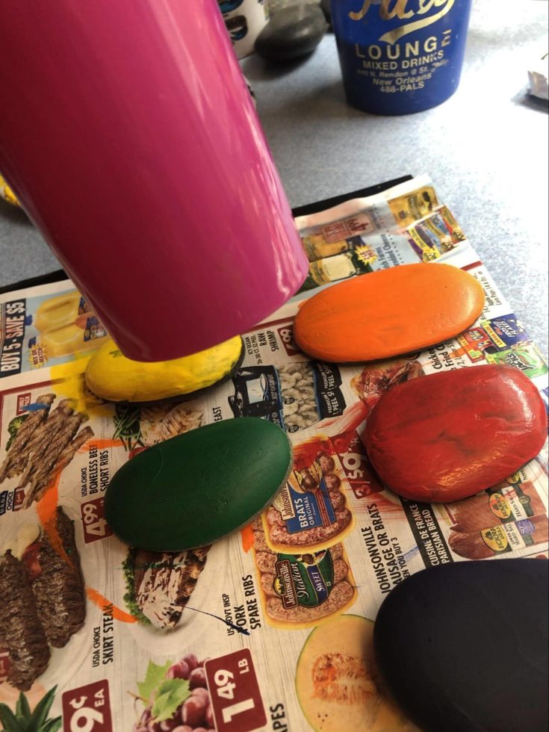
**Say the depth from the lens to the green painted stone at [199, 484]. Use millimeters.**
The camera is 437 millimeters from the green painted stone at [199, 484].

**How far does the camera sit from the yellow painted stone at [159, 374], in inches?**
I'd estimate 19.0 inches.

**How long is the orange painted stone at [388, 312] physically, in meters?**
I make the orange painted stone at [388, 312] about 0.102 meters.

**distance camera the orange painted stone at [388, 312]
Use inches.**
The orange painted stone at [388, 312] sits about 19.3 inches away.

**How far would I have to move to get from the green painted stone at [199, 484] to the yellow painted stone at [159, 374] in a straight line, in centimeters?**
roughly 7.2 centimeters

